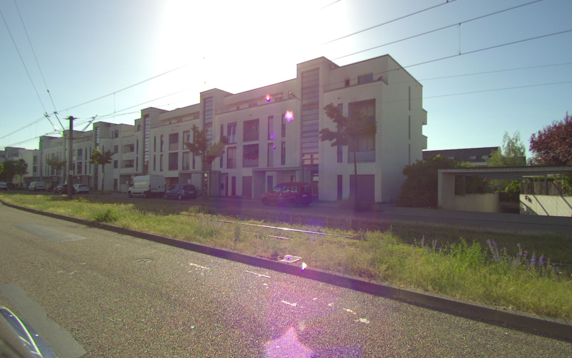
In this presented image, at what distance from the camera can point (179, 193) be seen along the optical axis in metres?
29.9

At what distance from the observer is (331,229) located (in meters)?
10.7

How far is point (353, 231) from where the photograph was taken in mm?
9851

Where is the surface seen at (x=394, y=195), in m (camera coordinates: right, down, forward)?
(9.59, 1.40, 28.04)

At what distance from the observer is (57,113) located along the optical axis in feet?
78.9

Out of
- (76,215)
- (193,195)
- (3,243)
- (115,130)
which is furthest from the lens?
(115,130)

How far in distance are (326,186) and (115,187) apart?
153 ft

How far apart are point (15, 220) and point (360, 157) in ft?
75.1

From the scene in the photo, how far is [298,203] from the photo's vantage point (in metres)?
21.4

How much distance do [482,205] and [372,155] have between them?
456 inches

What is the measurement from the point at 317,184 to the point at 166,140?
26.6 m

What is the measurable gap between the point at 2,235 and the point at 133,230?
3.88 meters

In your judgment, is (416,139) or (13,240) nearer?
(13,240)

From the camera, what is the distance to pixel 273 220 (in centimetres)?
1281

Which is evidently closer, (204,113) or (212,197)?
(212,197)

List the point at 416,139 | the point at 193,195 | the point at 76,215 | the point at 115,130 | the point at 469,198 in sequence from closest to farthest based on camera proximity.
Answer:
the point at 76,215 < the point at 469,198 < the point at 193,195 < the point at 416,139 < the point at 115,130

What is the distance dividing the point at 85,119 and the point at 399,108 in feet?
93.3

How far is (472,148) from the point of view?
6787 cm

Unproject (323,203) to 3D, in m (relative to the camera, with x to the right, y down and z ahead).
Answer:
(3.02, 1.88, 25.43)

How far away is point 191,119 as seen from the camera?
45.8m

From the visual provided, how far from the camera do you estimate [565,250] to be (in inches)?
282

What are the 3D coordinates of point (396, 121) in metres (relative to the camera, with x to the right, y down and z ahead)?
(10.03, -5.02, 28.69)
